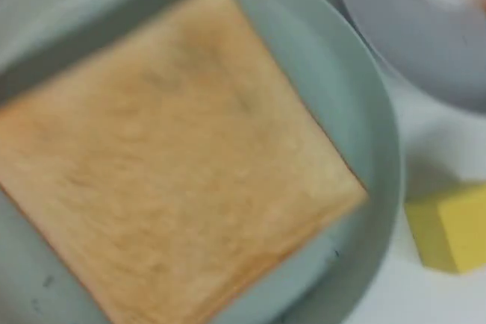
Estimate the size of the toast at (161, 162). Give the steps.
Physical size ≈ 11.4 cm
Endpoints: (53, 249), (279, 68)
Size in the image = √((279 − 53)² + (249 − 68)²) = 290 px
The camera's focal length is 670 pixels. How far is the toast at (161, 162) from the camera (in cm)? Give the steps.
Depth = focal length × physical size ÷ size in the image = 670 × 11.4 ÷ 290 = 26.3 cm
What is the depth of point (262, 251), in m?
0.283
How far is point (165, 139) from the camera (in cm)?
26.8
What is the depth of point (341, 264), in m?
0.309
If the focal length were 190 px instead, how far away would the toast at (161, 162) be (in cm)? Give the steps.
Depth = focal length × physical size ÷ size in the image = 190 × 11.4 ÷ 290 = 7.5 cm
